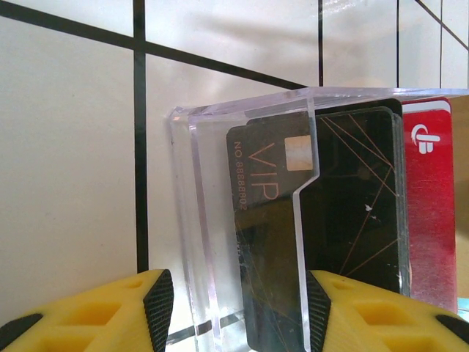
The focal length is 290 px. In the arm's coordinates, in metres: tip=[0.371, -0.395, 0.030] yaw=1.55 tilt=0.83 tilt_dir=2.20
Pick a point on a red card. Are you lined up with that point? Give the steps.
Red card: at (427, 128)
Going straight down, the gripper lands at: (201, 268)
Gap right in the image: about 0.053 m
Gap up in the image: about 0.051 m
Image right, in the arm's axes = (cos(yaw), sin(yaw)) = (cos(1.55), sin(1.55)) = (0.021, 1.000)
Image up, in the arm's axes = (-sin(yaw), cos(yaw)) = (-1.000, 0.021)
Move = gap right * image right + gap up * image up = 0.053 * (0.021, 1.000) + 0.051 * (-1.000, 0.021) = (-0.050, 0.054) m
New position = tip + move = (0.371, -0.395) + (-0.050, 0.054) = (0.321, -0.341) m
Length of the move = sqrt((-0.050)^2 + 0.054^2) = 0.074 m
Lined up (within 0.02 m)? 0.074 >= 0.02, so no
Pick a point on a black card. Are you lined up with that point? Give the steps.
Black card: at (258, 177)
Going straight down, the gripper lands at: (201, 268)
Gap right in the image: about 0.007 m
Gap up in the image: about 0.034 m
Image right, in the arm's axes = (cos(yaw), sin(yaw)) = (cos(1.55), sin(1.55)) = (0.021, 1.000)
Image up, in the arm's axes = (-sin(yaw), cos(yaw)) = (-1.000, 0.021)
Move = gap right * image right + gap up * image up = 0.007 * (0.021, 1.000) + 0.034 * (-1.000, 0.021) = (-0.034, 0.008) m
New position = tip + move = (0.371, -0.395) + (-0.034, 0.008) = (0.337, -0.387) m
Length of the move = sqrt((-0.034)^2 + 0.008^2) = 0.035 m
Lined up (within 0.02 m)? 0.035 >= 0.02, so no
